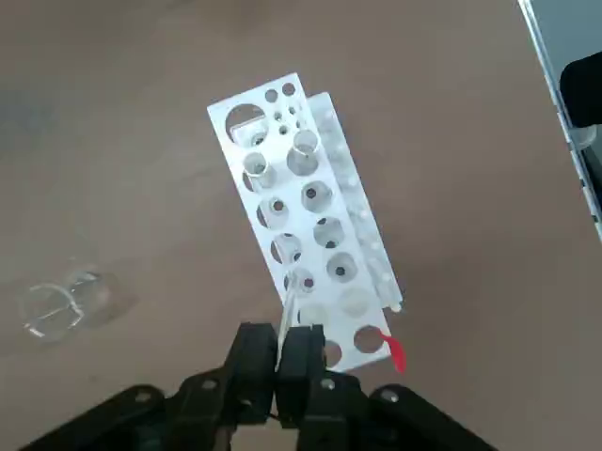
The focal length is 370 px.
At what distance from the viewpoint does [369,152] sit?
1.180 ft

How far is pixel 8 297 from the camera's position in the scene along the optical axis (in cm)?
37.1

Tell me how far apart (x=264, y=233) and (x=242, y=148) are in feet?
0.207

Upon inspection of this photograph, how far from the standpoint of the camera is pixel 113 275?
1.215 ft

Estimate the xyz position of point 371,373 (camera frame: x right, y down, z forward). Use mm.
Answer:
(71, 154, 386)

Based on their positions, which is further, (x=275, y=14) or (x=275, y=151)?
(x=275, y=14)

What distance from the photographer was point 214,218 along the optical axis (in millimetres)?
365

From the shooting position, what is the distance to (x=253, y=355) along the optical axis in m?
0.119

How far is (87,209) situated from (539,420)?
529 mm

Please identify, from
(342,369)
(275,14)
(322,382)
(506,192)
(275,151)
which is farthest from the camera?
(506,192)

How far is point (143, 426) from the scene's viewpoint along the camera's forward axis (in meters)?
0.091

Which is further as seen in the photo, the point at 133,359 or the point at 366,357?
the point at 133,359

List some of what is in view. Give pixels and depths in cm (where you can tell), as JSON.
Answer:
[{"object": "thin glass rod", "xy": [289, 303]}, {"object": "white test-tube rack", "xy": [290, 193], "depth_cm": 26.5}]

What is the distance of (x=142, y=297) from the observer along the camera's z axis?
37.3 cm

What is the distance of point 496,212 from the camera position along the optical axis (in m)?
0.368

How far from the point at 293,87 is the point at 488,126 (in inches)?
8.43

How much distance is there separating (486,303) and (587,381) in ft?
0.473

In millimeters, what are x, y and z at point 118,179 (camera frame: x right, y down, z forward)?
(-185, -49, 359)
